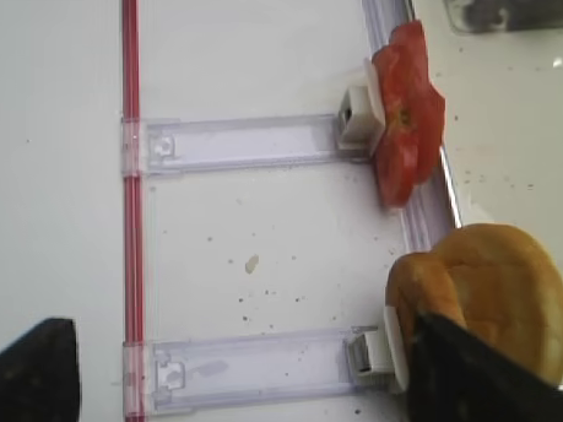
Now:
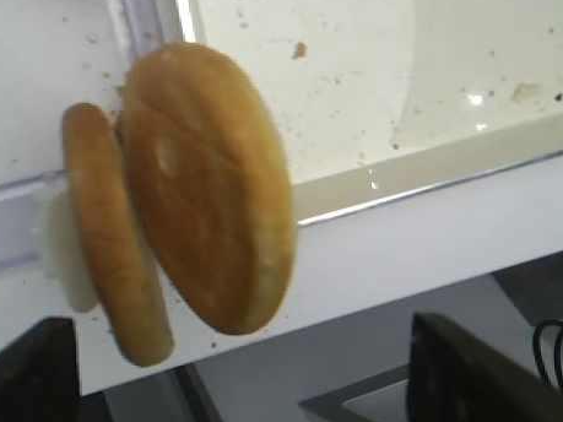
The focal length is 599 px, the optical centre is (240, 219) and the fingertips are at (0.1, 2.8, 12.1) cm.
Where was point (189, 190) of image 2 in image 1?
[482, 307]
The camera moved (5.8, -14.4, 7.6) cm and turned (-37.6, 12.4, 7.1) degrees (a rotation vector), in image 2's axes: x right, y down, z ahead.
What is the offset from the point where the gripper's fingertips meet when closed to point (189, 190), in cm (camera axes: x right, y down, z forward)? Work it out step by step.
In image 1: (482, 307)
Lens distortion: small
Without the rotation = (482, 307) rotated by (37.6, -12.4, -7.1) degrees = (344, -136)
Parallax in y = -136 - 190 = -326 px
Pixels from centre = -136 - 219 = -355 px
Depth = (focal length × move down - pixels from centre × move ahead) / parallax = (599 × (-14.4) - (-355) × 7.6) / (-326) = (-8625.6 - (-2698)) / (-326) = -5927.6 / (-326) = 18.2 cm
Right of the camera = (x - centre x) × depth / focal length = (189 - 240) × 18.2 / 599 = -1.5 cm
Down from the camera = (y - centre y) × depth / focal length = (190 - 219) × 18.2 / 599 = -0.9 cm
Offset = (right, down, depth) - fingertips = (-1.5, -0.9, 18.2) - (0.1, 2.8, 12.1) = (-1.6, -3.7, 6.1) cm
Between the fingers? no
